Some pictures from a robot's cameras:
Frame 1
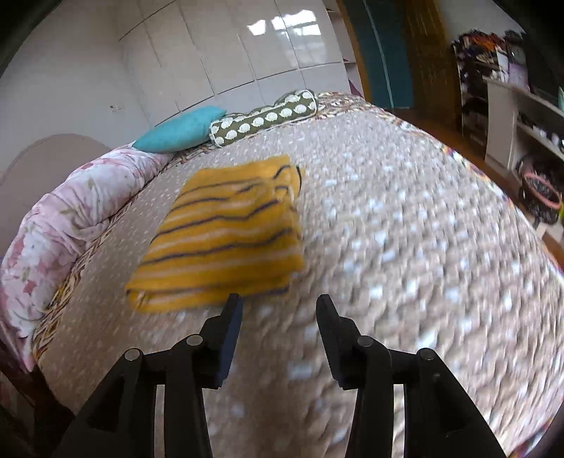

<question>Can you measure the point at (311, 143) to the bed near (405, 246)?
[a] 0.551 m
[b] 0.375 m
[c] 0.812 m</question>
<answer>b</answer>
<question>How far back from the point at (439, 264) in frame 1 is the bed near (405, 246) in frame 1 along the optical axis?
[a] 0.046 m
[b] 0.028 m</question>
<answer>b</answer>
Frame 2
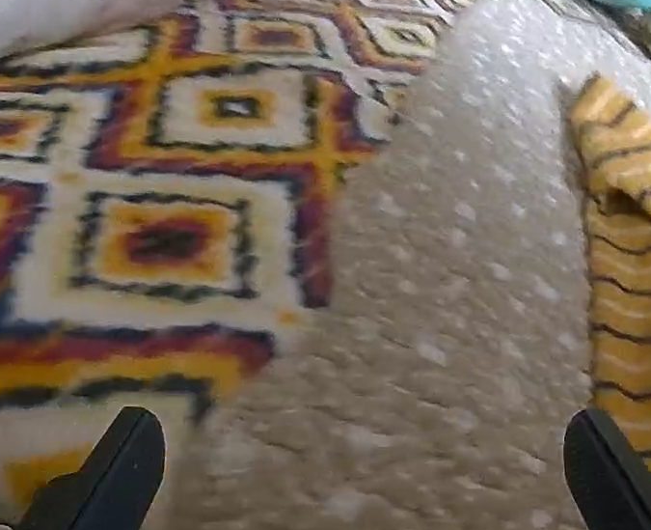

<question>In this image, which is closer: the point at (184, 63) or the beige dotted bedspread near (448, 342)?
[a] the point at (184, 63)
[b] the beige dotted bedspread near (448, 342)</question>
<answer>b</answer>
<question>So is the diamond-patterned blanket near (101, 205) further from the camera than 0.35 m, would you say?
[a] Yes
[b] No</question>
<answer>b</answer>
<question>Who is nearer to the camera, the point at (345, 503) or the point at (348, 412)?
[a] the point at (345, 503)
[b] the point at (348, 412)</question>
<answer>a</answer>
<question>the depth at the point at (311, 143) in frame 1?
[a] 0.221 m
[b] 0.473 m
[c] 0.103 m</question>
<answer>b</answer>
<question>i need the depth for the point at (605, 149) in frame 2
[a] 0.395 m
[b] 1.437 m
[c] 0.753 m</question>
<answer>a</answer>
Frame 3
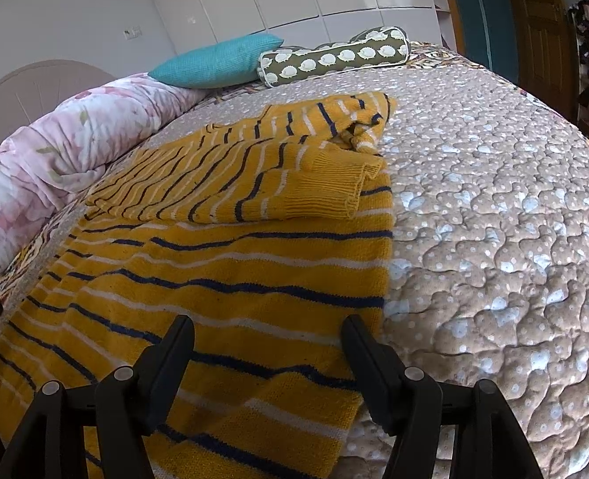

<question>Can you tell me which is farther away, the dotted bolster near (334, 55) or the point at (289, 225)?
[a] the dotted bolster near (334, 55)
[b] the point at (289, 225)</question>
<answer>a</answer>
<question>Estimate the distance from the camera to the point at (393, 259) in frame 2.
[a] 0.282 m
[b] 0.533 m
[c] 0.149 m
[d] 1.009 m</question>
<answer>a</answer>
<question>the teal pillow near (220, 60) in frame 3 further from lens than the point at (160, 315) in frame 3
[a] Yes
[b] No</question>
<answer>a</answer>
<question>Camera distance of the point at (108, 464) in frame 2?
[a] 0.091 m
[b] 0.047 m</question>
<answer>a</answer>
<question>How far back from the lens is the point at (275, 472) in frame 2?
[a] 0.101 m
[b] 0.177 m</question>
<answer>b</answer>
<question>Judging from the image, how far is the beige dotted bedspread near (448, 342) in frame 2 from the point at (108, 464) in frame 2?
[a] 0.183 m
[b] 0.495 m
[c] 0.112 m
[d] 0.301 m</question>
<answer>a</answer>
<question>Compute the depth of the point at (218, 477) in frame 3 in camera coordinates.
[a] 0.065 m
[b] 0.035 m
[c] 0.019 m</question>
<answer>a</answer>
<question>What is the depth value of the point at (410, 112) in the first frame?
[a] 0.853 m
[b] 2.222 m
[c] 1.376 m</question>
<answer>b</answer>
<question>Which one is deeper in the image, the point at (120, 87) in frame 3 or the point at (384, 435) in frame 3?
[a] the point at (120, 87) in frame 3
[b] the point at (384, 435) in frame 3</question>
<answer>a</answer>
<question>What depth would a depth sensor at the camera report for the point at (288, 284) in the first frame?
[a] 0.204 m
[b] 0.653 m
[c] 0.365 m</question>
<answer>a</answer>
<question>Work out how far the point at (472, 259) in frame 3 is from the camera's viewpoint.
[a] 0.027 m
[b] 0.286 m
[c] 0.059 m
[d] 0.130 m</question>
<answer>d</answer>
